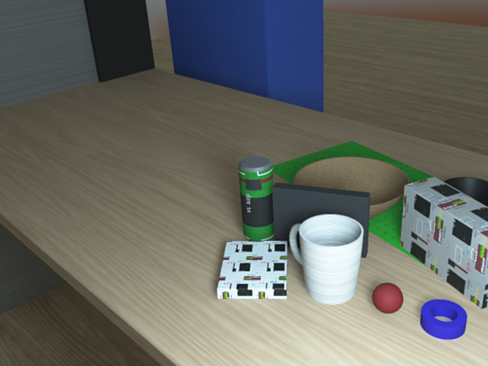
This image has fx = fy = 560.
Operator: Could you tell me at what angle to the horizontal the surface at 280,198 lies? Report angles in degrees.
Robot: 90°
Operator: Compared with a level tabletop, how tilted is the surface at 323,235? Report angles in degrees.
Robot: 86°
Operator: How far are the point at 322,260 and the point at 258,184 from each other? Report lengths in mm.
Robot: 184 millimeters
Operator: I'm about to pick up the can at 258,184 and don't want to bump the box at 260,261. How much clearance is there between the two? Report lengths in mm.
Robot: 18 millimeters
